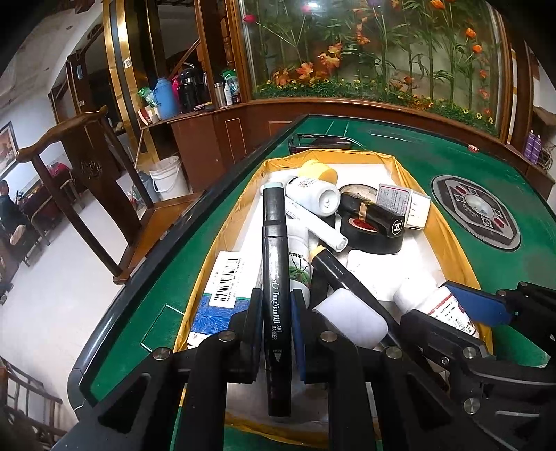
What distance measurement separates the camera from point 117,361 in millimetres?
123

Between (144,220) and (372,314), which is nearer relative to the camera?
(372,314)

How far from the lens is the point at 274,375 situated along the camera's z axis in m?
0.094

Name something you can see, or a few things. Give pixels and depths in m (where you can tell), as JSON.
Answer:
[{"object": "wooden chair", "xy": [97, 184], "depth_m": 0.475}, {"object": "glass flower display", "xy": [365, 69]}, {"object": "black lipstick", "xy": [372, 213], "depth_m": 0.157}, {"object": "black tape roll", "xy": [368, 239], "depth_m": 0.152}, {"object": "round control panel", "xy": [476, 212]}, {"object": "black art marker", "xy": [275, 243], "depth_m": 0.121}]

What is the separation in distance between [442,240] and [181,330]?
204 mm

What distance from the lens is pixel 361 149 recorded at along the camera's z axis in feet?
1.210

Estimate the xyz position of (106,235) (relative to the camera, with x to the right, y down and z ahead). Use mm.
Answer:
(-1602, -40, 1558)

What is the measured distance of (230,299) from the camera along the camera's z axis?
12.3 centimetres

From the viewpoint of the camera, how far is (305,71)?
0.975 metres

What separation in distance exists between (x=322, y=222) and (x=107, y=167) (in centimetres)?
73.1

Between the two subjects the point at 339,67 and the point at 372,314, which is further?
the point at 339,67

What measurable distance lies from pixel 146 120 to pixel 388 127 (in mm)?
1798

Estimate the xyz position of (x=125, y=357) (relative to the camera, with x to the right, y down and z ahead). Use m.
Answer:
(-0.126, 0.100, 0.127)

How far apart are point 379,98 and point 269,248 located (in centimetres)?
133.9

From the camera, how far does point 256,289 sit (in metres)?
0.117

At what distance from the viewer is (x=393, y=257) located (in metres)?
0.148

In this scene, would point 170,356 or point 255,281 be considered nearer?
point 170,356

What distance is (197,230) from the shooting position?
23.5cm
